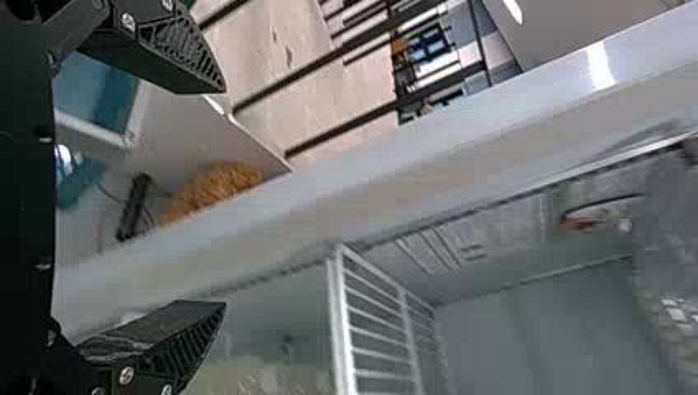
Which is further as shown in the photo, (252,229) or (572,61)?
(252,229)

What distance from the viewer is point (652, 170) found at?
0.959 ft

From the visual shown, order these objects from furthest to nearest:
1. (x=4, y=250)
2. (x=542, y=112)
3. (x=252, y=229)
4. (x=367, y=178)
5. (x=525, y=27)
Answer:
(x=525, y=27) > (x=252, y=229) > (x=367, y=178) > (x=542, y=112) > (x=4, y=250)

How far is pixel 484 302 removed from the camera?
0.555m

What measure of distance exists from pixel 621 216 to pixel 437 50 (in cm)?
521.9

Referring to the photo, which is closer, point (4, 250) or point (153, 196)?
point (4, 250)

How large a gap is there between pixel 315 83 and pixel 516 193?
6.358 feet

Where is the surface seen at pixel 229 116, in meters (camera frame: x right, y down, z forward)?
(-0.414, -0.265, 1.182)

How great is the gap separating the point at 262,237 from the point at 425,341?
28.8 centimetres

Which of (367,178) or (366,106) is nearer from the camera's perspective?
(367,178)

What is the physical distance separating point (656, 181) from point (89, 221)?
1444 mm

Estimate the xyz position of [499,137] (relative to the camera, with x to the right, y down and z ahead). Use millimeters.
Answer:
(97, -39, 238)

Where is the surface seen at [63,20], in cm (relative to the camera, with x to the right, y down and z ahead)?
(-6.7, -4.0, 8.2)

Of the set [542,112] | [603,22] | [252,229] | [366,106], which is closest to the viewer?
[542,112]

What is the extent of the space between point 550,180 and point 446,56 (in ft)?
17.122

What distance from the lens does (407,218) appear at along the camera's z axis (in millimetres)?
313

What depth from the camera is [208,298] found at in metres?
0.422

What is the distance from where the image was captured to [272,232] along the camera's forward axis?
31.1cm

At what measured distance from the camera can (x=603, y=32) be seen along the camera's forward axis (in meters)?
3.670

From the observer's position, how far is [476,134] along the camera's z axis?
24.1cm

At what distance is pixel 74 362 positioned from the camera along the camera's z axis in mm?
84

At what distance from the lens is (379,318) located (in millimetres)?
361

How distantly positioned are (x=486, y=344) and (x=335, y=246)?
1.151ft
